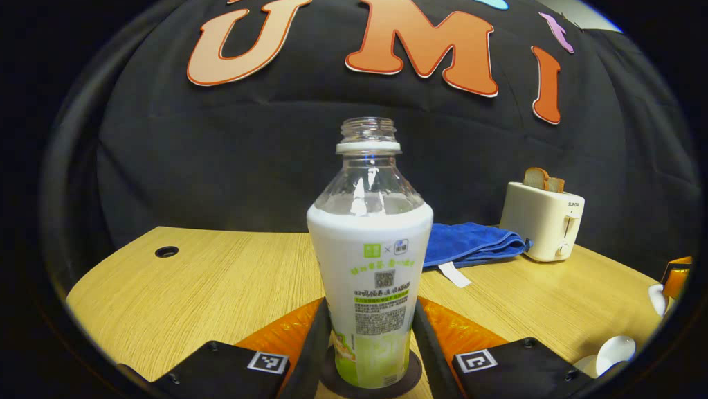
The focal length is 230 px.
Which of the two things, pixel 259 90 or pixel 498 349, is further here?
pixel 259 90

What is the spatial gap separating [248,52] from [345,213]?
50.6 centimetres

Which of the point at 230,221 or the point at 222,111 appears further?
the point at 230,221

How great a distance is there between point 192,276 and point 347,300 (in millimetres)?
326

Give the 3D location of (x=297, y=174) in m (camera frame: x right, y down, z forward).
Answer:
(-0.115, -0.058, 0.434)

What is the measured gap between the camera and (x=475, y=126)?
42.8 centimetres

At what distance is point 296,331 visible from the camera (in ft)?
0.304

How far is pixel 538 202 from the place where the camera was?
1.118 feet

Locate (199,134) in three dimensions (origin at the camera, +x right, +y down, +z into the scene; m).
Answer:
(-0.338, -0.160, 0.377)

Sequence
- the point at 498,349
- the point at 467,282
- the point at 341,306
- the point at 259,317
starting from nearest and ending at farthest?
1. the point at 498,349
2. the point at 341,306
3. the point at 259,317
4. the point at 467,282

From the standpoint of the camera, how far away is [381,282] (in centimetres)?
8.7

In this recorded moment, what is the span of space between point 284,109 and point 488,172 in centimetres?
48.6

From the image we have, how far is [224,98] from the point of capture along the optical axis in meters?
0.362

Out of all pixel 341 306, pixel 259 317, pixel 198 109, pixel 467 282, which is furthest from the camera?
pixel 198 109

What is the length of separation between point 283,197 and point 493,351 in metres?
0.451

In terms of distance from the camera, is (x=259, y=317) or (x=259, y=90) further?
(x=259, y=90)

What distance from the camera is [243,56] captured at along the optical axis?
34.1 centimetres

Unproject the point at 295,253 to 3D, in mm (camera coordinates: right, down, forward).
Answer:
(-111, 116, 397)

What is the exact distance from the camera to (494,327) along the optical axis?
0.180m

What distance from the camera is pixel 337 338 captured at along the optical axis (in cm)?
11.1

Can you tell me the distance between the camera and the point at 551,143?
0.461 meters

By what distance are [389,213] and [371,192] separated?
0.040ft

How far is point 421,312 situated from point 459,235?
347mm
